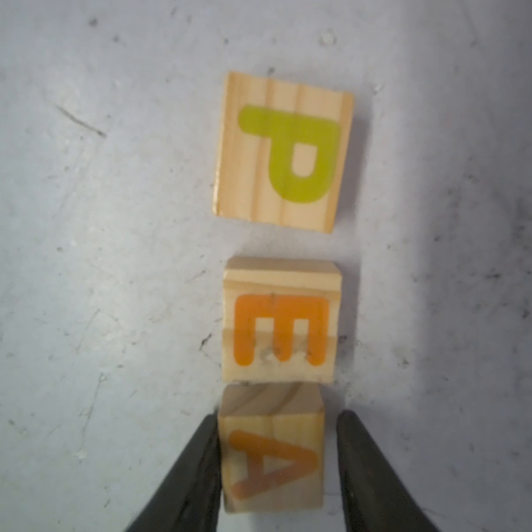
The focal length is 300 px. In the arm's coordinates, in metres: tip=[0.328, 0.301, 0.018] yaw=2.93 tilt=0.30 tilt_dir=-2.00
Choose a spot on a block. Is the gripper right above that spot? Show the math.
Block: at (284, 123)
Going straight down, the gripper lands at: (279, 430)
Gap right in the image ≈ 0.000 m
Gap up in the image ≈ 0.083 m
Image right, in the arm's axes = (cos(yaw), sin(yaw)) = (cos(2.93), sin(2.93)) = (-0.978, 0.210)
Image up, in the arm's axes = (-sin(yaw), cos(yaw)) = (-0.210, -0.978)
Move = gap right × image right + gap up × image up = 0.000 × (-0.978, 0.210) + 0.083 × (-0.210, -0.978) = (-0.017, -0.081) m
Goal = tip + move = (0.328, 0.301) + (-0.017, -0.081) = (0.311, 0.220) m
Length of the move = √((-0.017)² + (-0.081)²) = 0.083 m
Lined up (within 0.02 m)? 0.083 ≥ 0.02, so no
